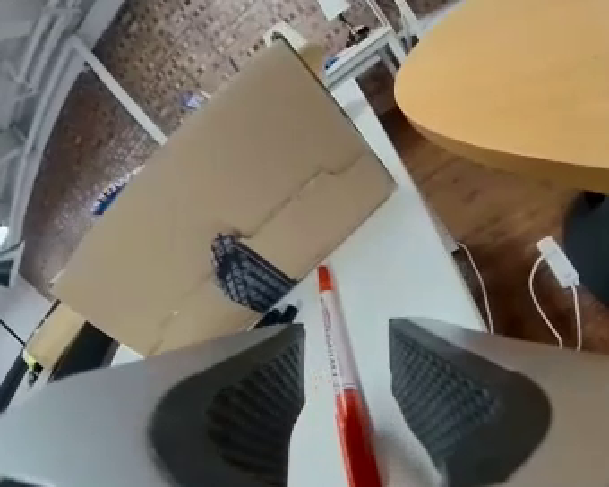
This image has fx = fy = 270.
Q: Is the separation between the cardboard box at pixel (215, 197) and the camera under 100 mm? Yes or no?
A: No
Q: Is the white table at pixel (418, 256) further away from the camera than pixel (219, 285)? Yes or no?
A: No
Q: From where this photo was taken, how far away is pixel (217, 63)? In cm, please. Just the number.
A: 184.2
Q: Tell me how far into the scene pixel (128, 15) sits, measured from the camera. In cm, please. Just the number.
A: 155.2
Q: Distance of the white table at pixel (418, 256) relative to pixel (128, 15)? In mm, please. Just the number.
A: 2787
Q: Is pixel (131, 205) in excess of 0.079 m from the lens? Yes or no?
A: Yes
